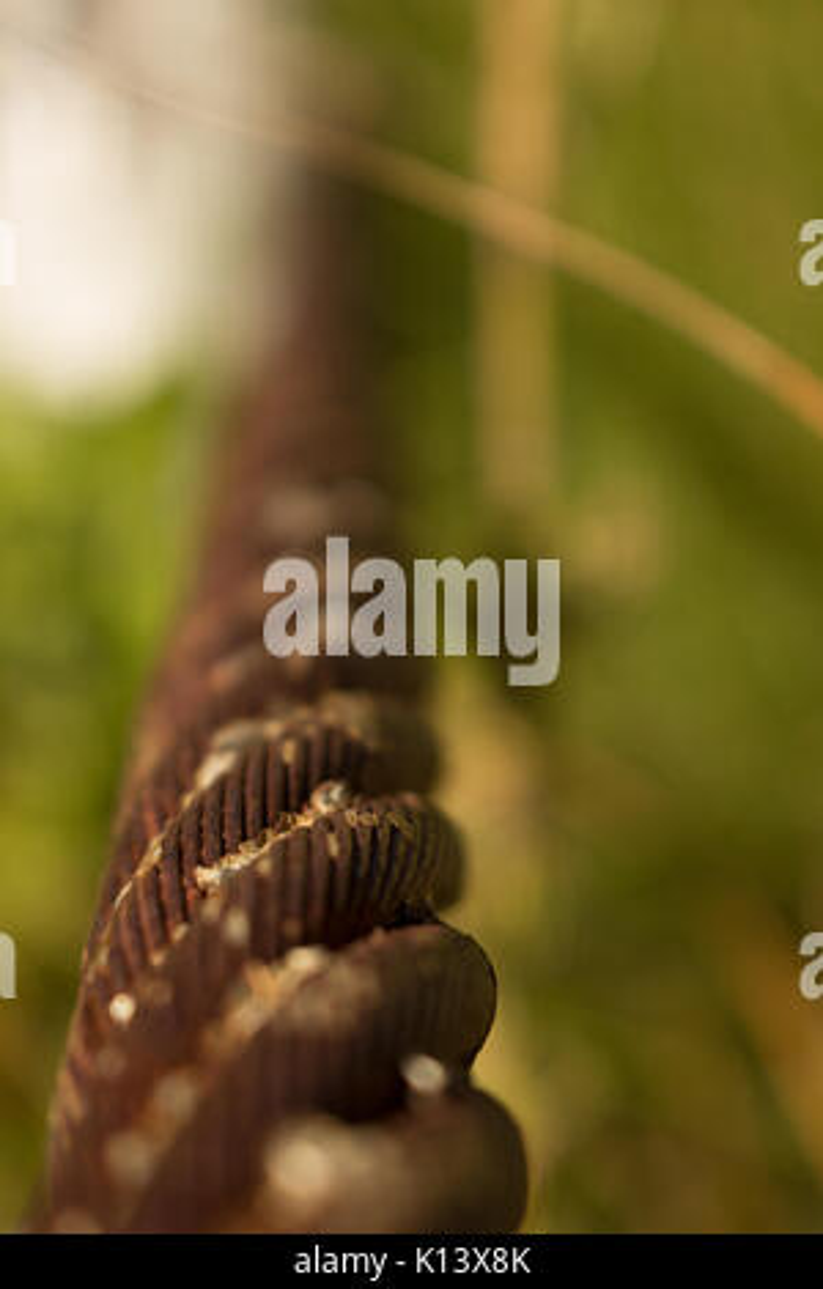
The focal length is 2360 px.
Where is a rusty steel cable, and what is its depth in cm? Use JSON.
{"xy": [281, 878], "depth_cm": 16.0}
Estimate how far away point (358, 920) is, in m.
0.162
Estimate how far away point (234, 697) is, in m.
0.202
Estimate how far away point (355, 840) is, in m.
0.165
